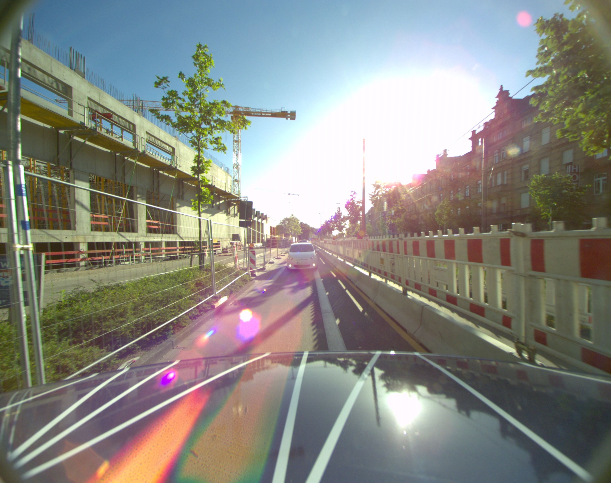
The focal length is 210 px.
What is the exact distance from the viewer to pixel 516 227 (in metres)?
30.5

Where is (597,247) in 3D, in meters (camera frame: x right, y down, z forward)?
(30.13, 0.36, 22.22)

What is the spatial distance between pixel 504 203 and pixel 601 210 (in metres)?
11.4

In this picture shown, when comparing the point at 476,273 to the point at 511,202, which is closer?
the point at 476,273

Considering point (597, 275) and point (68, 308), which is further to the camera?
point (68, 308)

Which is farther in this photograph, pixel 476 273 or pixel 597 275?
pixel 476 273

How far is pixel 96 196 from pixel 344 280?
60.2 feet

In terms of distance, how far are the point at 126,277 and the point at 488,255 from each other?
24.3 meters

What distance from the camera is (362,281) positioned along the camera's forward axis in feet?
22.1

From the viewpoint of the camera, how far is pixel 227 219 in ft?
101

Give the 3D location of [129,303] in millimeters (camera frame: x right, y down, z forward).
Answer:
(-3617, 1208, 4386)

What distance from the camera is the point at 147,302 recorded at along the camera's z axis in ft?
14.0

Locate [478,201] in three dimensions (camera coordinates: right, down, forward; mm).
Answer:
(25408, -6191, 31676)

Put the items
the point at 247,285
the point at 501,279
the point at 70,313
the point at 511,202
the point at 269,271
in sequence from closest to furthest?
the point at 501,279, the point at 70,313, the point at 247,285, the point at 269,271, the point at 511,202

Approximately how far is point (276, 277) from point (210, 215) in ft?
64.7

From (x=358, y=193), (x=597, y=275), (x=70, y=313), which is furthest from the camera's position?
(x=358, y=193)

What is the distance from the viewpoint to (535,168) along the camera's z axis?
27.7 m

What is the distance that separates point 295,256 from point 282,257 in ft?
32.2

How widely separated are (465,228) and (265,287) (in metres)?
44.6

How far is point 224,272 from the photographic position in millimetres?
7867

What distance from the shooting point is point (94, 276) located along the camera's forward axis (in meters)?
10.4

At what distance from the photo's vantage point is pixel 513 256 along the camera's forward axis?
43.4 ft

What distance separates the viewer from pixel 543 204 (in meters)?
13.0
